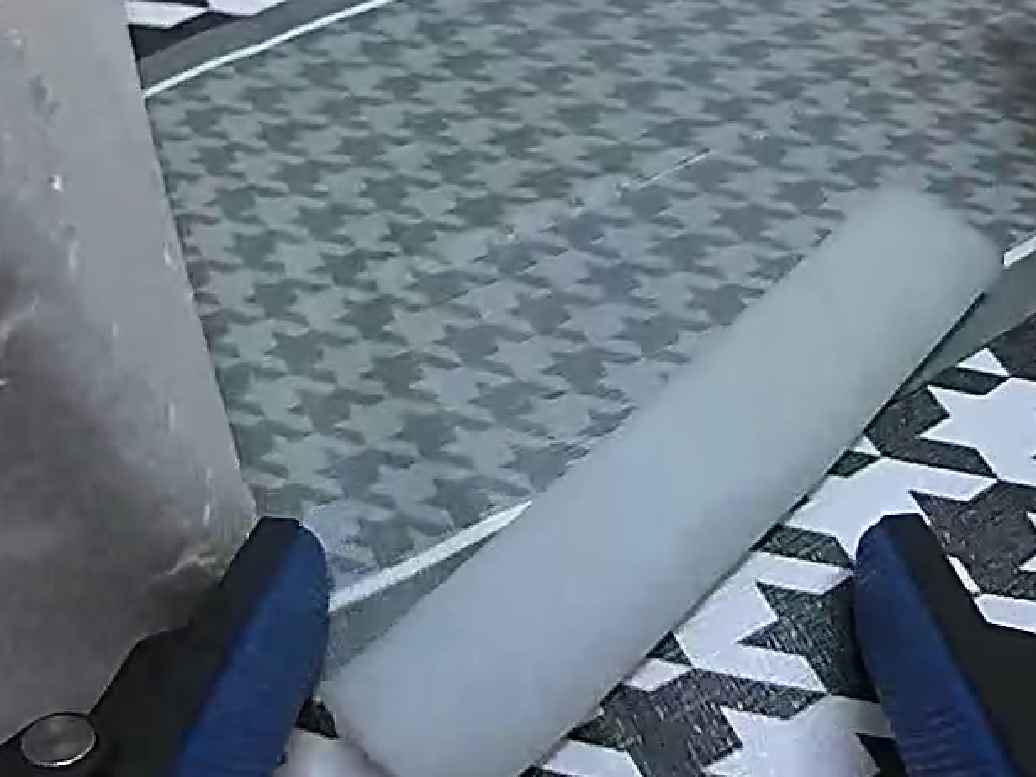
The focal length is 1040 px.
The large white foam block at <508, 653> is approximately 2.2 centimeters in width.
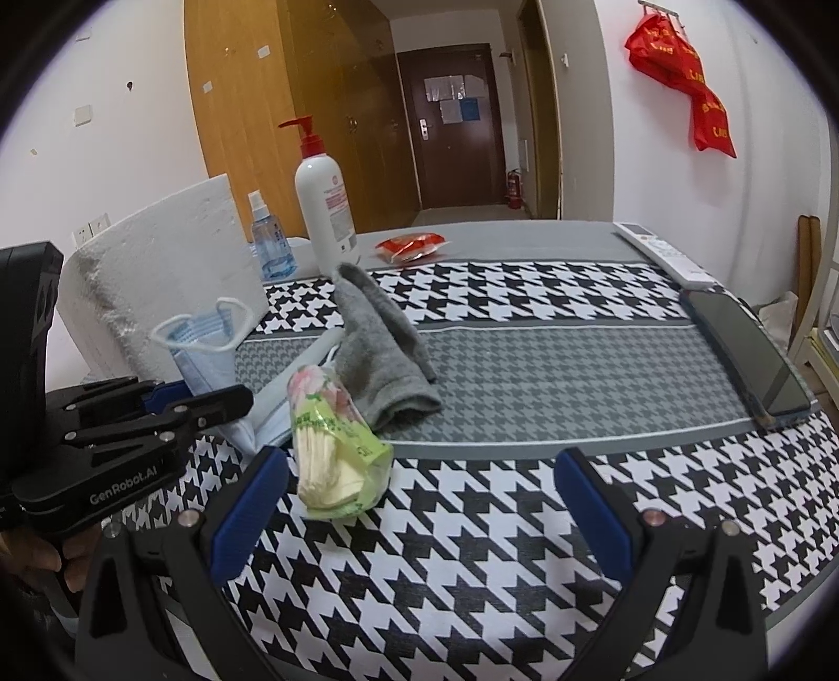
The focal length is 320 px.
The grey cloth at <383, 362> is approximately 4.7 centimeters in width.
